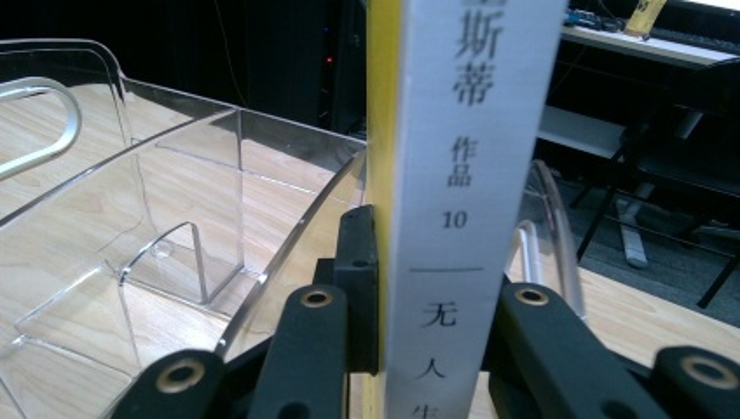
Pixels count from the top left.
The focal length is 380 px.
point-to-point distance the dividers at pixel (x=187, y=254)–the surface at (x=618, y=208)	1.9 meters
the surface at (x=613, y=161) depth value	1.4 meters
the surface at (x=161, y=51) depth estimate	1.3 meters
